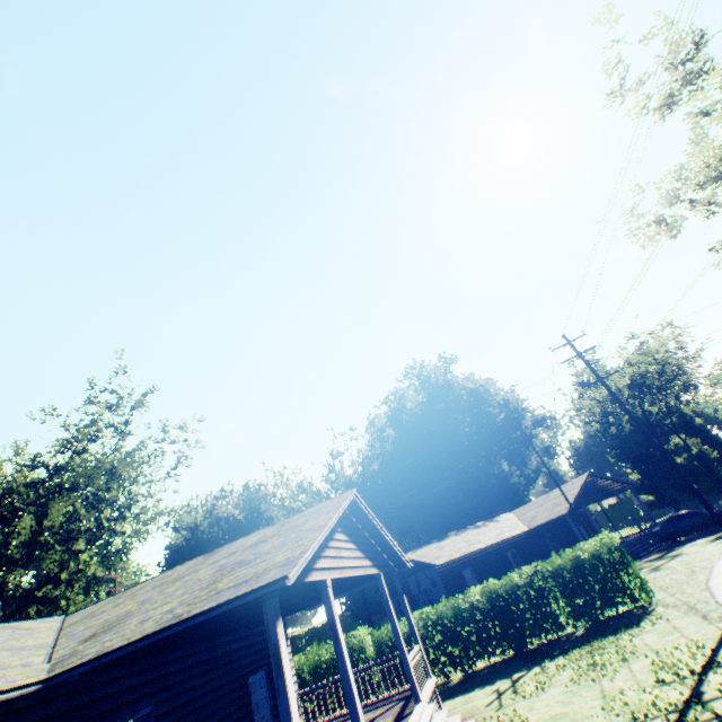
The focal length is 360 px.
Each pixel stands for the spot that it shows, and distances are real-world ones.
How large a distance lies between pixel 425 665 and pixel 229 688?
6.58 metres

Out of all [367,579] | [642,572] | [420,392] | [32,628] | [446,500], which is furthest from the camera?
[420,392]

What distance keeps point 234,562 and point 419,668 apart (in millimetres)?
8373

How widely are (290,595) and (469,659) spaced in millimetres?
12123

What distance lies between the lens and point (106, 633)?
6820 millimetres

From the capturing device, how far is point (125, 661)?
313 inches

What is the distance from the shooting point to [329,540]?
30.3ft

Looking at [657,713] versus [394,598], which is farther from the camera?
[394,598]

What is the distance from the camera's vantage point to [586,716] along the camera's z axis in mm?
8531

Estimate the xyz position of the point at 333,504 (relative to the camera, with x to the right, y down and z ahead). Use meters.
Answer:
(-0.76, 3.97, 9.97)

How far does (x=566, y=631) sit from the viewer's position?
1599cm

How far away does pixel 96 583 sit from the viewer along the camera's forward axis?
33.3 meters

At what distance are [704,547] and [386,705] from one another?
2072 cm

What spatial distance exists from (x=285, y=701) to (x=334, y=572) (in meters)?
3.49

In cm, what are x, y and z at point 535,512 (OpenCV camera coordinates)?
(1590, 1384, 3294)

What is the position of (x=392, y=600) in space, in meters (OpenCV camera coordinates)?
(2.80, 21.62, 32.56)

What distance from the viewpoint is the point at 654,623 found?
1258 cm

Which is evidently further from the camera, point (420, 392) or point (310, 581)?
point (420, 392)

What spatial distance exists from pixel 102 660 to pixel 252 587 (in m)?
2.70

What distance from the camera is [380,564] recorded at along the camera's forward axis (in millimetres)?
12734

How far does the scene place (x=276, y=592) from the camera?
19.6 feet

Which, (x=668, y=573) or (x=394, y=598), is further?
(x=394, y=598)

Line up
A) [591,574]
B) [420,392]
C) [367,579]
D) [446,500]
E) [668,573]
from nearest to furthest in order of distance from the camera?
[367,579], [591,574], [668,573], [446,500], [420,392]
